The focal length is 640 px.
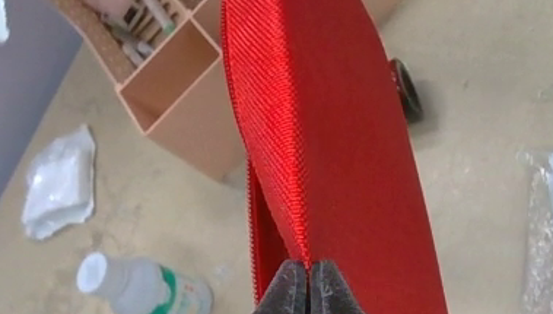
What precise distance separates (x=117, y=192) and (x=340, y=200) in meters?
0.468

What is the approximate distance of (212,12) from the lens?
19.95 inches

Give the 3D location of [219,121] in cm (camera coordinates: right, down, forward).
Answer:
(-4.3, -2.6, 49.4)

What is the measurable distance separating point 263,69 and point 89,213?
0.477 m

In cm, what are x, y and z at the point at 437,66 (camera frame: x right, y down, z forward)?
(11.8, -6.6, 46.5)

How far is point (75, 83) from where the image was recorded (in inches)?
28.28

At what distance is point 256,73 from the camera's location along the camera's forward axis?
0.169 m

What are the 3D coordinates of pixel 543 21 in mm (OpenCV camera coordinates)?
(184, -93, 433)

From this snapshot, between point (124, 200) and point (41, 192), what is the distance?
4.11 inches

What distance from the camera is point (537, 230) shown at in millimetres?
371

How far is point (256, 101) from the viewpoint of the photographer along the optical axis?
0.545ft

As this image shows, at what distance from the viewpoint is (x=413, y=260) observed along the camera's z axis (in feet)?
0.647

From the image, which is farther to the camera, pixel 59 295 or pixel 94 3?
pixel 94 3

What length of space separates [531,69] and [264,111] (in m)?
0.316

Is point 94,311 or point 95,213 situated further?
point 95,213

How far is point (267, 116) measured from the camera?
0.161m

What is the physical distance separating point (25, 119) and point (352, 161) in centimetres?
64.1

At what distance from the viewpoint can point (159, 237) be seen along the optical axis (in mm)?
545

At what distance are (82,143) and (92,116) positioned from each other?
3.6cm

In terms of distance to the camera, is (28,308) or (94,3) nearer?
(28,308)

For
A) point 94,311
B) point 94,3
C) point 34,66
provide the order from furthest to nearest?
point 34,66, point 94,3, point 94,311

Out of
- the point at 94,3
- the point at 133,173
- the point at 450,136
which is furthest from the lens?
the point at 94,3

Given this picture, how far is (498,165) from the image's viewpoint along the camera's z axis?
0.404 m
